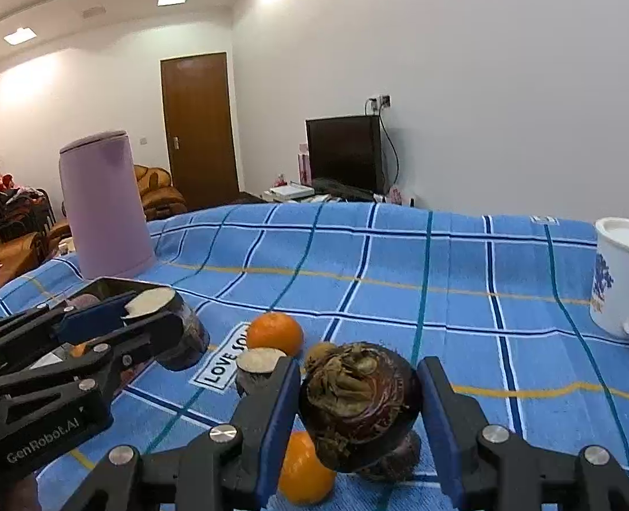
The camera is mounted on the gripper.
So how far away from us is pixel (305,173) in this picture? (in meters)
Close to 2.696 meters.

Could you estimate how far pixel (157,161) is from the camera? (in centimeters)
Pixel (157,161) sits about 411.8 centimeters away.

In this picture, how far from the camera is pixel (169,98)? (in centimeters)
Somewhere near 394.9 centimeters.

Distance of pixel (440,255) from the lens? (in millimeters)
Estimated at 402 millimeters.

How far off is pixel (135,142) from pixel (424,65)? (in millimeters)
Around 3726 millimeters, point to point.

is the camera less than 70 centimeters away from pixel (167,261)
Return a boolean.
True

